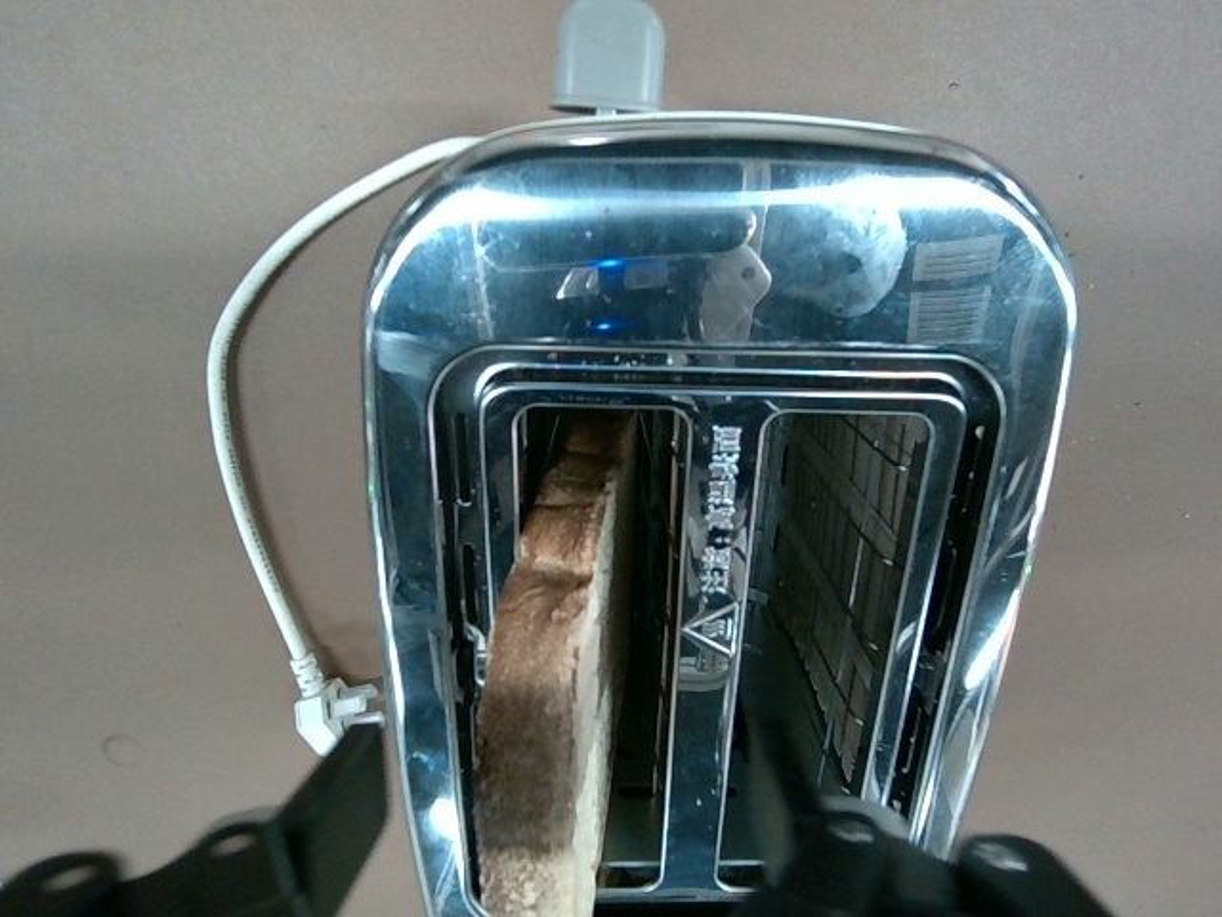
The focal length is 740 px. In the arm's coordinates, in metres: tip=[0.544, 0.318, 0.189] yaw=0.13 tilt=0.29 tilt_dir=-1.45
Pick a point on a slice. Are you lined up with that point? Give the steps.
Slice: pixel (558, 644)
Spot straight below the gripper: (570, 746)
Gap right in the picture ≈ 0.000 m
Gap up in the picture ≈ 0.036 m
Picture right, in the arm's axes = (cos(yaw), sin(yaw)) = (cos(0.13), sin(0.13)) = (0.992, 0.130)
Picture up, in the arm's axes = (-sin(yaw), cos(yaw)) = (-0.130, 0.992)
Move = gap right × picture right + gap up × picture up = 0.000 × (0.992, 0.130) + 0.036 × (-0.130, 0.992) = (-0.005, 0.036) m
Target = tip + move = (0.544, 0.318) + (-0.005, 0.036) = (0.539, 0.354) m
Distance to move = √((-0.005)² + 0.036²) = 0.036 m
Lined up (within 0.02 m)? 0.036 ≥ 0.02, so no
